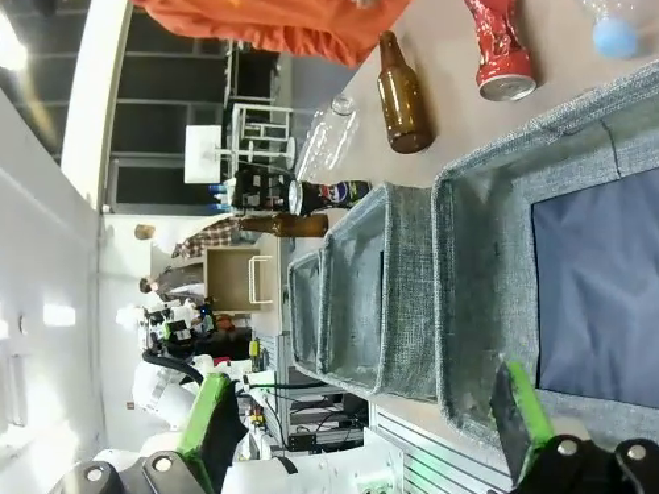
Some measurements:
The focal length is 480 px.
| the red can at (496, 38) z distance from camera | 38 cm |
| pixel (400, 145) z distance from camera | 60 cm |
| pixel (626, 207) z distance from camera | 29 cm |
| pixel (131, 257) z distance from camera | 517 cm |
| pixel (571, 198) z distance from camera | 34 cm |
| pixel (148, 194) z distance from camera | 534 cm |
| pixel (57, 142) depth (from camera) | 453 cm |
